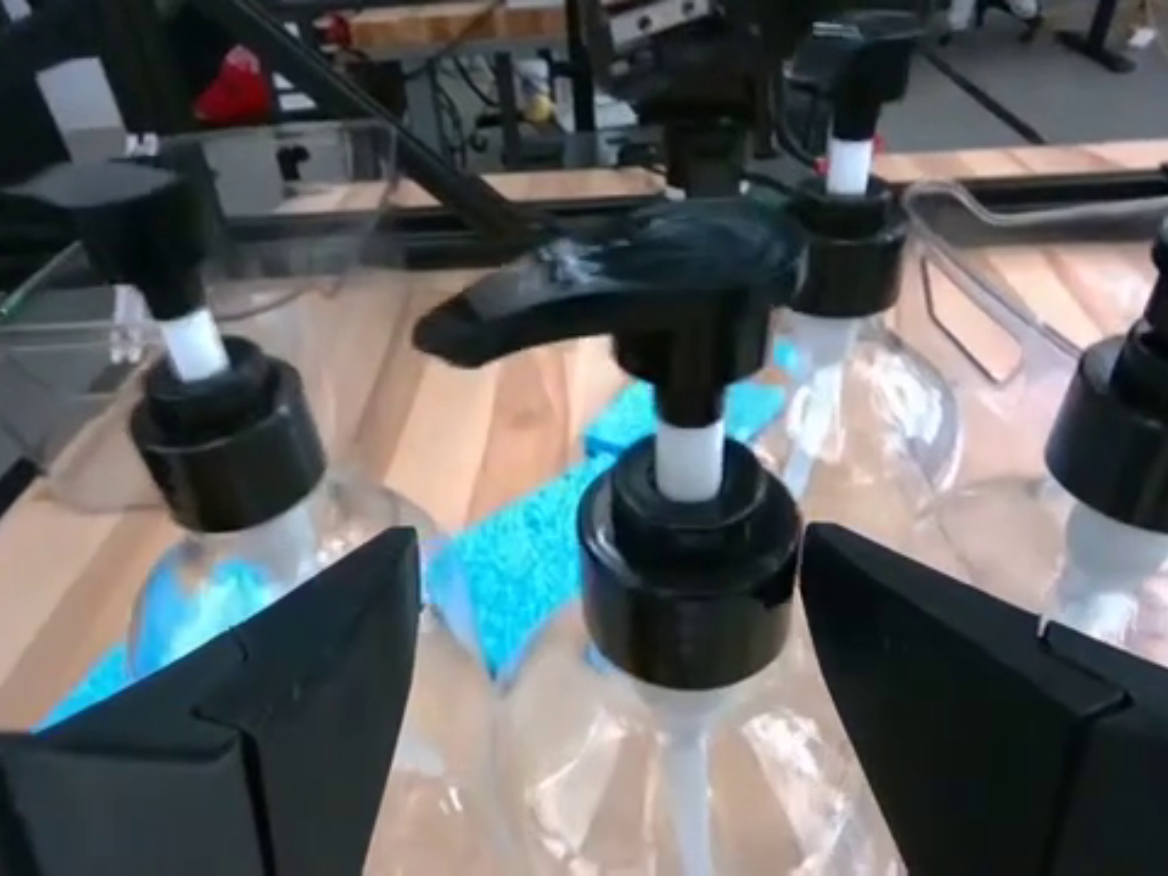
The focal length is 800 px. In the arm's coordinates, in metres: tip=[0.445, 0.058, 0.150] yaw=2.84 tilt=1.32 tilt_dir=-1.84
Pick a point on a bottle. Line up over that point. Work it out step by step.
Bottle: pixel (675, 755)
Going straight down, the gripper lands at: (635, 575)
Offset right in the image ~ 0.003 m
Offset up in the image ~ -0.014 m
Image right, in the arm's axes = (cos(yaw), sin(yaw)) = (cos(2.84), sin(2.84)) = (-0.955, 0.297)
Image up, in the arm's axes = (-sin(yaw), cos(yaw)) = (-0.297, -0.955)
Move = offset right * image right + offset up * image up = 0.003 * (-0.955, 0.297) + (-0.014) * (-0.297, -0.955) = (0.001, 0.014) m
Goal = tip + move = (0.445, 0.058) + (0.001, 0.014) = (0.446, 0.072) m
Distance to move = sqrt(0.001**2 + 0.014**2) = 0.014 m
Lined up to begin with (within 0.02 m)? 0.014 < 0.02, so yes
